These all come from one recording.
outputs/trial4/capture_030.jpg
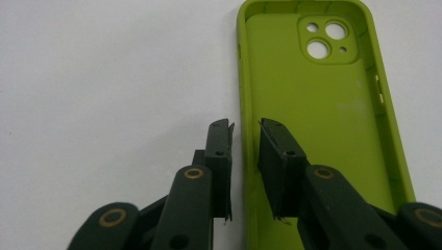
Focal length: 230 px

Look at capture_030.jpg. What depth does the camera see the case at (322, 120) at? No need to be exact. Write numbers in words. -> Twelve centimetres.
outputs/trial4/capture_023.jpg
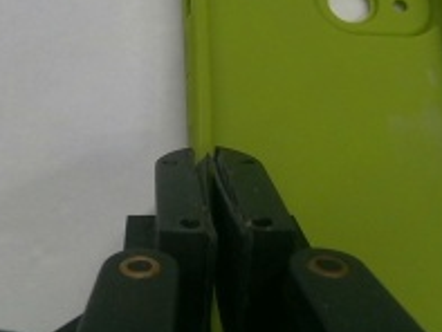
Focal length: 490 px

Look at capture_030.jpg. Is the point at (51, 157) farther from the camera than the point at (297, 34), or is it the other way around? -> The point at (297, 34).
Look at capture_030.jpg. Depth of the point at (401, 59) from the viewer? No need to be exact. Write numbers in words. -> Thirteen centimetres.
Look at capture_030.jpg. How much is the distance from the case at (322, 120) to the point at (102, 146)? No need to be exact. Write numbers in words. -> Twelve centimetres.
